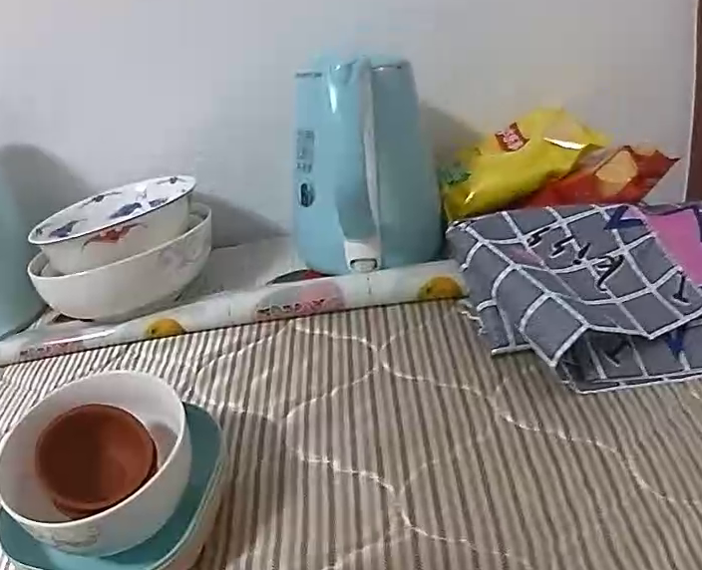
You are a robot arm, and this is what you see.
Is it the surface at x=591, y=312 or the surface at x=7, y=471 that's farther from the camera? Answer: the surface at x=591, y=312
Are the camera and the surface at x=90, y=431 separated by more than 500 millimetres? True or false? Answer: false
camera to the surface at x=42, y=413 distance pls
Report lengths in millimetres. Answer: roughly 342 millimetres
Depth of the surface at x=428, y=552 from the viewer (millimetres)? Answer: roughly 309 millimetres
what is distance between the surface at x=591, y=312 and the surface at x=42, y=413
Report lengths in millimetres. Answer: roughly 376 millimetres
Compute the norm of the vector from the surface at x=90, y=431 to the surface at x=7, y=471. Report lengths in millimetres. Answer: roughly 56 millimetres
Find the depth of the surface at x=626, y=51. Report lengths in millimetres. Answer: roughly 634 millimetres
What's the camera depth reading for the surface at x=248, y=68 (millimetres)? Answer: roughly 633 millimetres
